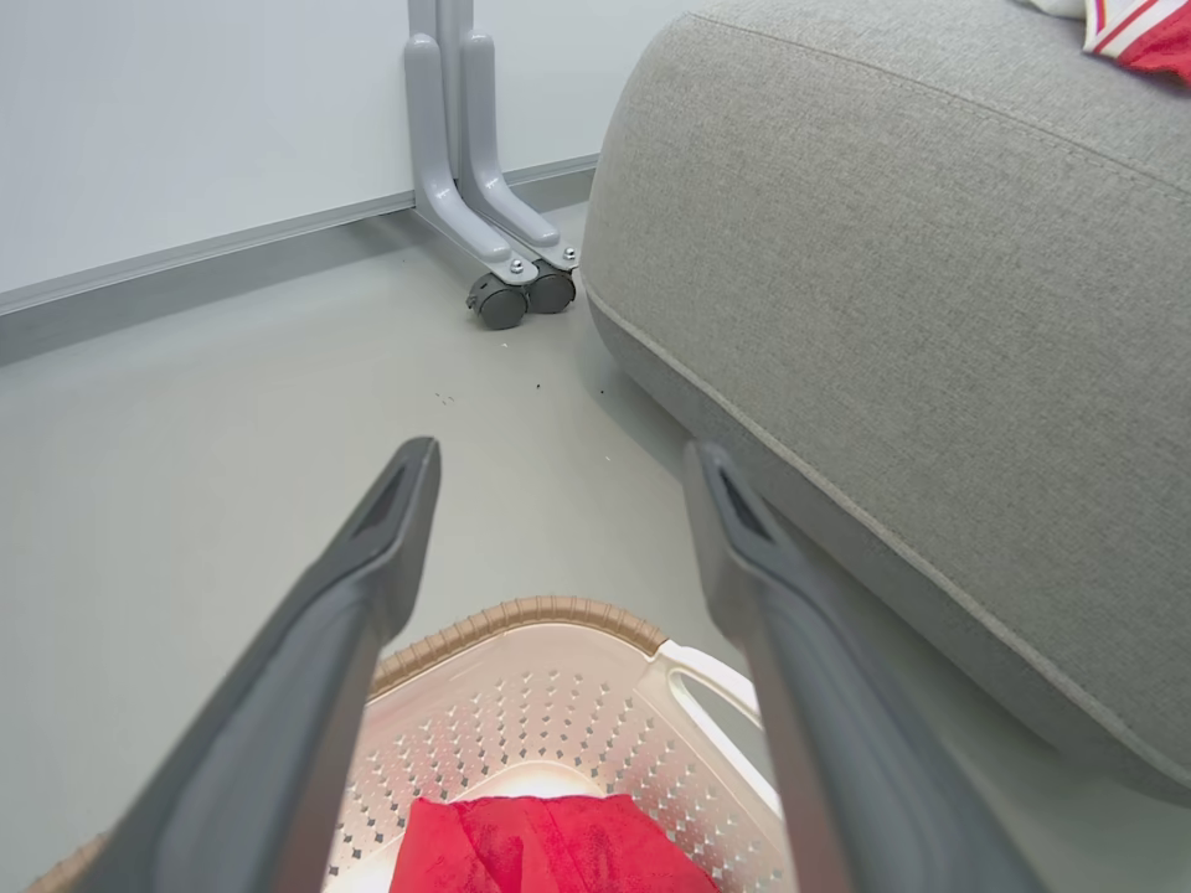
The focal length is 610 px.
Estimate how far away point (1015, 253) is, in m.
0.261
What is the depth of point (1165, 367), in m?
0.229
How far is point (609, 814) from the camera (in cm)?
28.3
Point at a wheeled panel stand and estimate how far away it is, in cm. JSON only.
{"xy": [494, 248], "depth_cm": 64.3}
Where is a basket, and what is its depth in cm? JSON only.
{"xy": [545, 696], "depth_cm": 30.0}
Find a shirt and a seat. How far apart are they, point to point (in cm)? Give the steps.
Shirt: at (545, 842), depth ≈ 27.0 cm
Seat: at (990, 311), depth ≈ 27.2 cm
Difference in the image plane ≈ 31.6 cm
Depth difference = 27.2 - 27.0 = 0.2 cm
Straight-line distance = √(difference in the image plane² + depth difference²) = √(31.6² + 0.2²) = 31.6 cm
